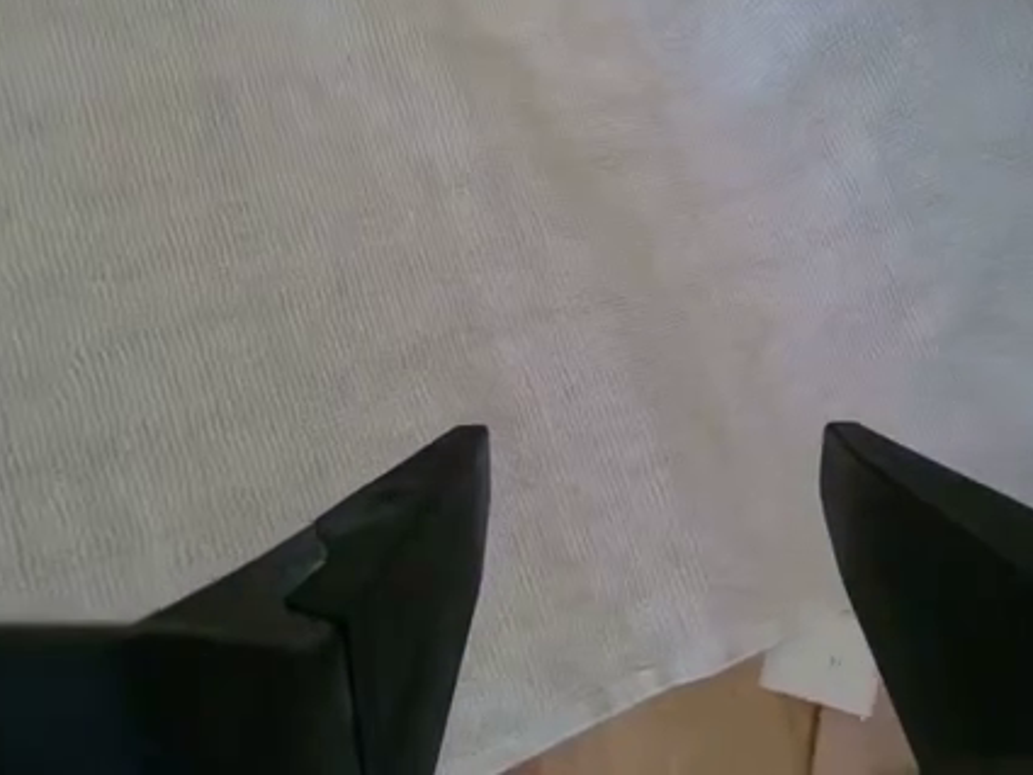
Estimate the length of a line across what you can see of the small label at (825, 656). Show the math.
Actual size: about 2.6 cm
Edge pixels: (812, 701), (840, 610)
Size in pixels = sqrt((840 - 812)^2 + (701 - 610)^2) = 95 px
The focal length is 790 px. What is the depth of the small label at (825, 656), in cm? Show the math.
Distance = focal length * actual size / size in pixels = 790 * 2.6 / 95 = 21.6 cm
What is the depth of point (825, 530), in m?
0.227
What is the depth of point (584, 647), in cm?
20.0
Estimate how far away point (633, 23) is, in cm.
24.4
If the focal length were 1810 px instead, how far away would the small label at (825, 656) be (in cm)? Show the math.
Distance = focal length * actual size / size in pixels = 1810 * 2.6 / 95 = 49.5 cm
